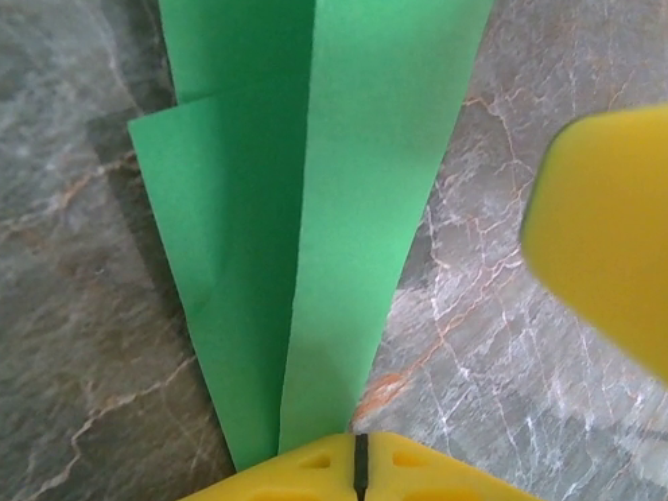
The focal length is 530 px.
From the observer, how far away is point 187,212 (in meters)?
0.066

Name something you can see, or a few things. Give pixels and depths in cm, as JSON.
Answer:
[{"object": "folded green paper plane", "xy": [333, 209], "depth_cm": 7.6}]

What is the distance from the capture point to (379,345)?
93 millimetres

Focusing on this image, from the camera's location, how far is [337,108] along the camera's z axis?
72mm

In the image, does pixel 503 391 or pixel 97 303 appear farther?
pixel 503 391

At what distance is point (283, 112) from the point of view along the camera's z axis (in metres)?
0.069

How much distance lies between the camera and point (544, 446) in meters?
0.141

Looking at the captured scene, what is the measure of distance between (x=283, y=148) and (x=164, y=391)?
1.40 inches

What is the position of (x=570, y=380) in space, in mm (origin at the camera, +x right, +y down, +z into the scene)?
(65, 36, 142)

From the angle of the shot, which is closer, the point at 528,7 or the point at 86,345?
the point at 86,345

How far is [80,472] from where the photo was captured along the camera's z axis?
6.5 cm

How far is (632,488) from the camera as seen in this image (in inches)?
7.55

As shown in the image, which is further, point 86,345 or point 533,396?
point 533,396

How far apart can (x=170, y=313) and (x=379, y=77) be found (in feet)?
0.139

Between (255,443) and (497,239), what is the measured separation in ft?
0.204

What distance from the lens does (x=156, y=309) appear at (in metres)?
0.067

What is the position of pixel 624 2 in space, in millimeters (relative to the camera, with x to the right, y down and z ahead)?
(67, -57, 119)

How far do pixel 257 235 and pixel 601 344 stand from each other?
120 mm
